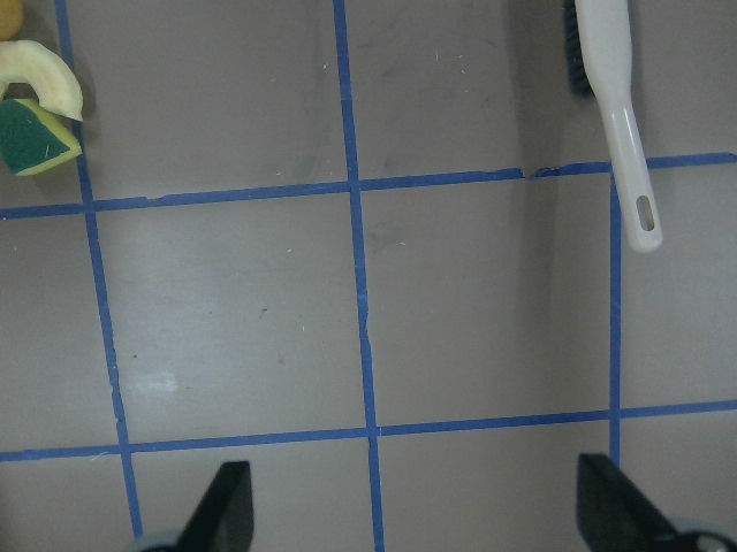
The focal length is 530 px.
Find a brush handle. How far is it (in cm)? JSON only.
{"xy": [640, 219], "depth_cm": 40.9}
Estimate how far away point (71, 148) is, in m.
0.46
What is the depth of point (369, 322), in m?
0.51
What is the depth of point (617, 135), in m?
0.41
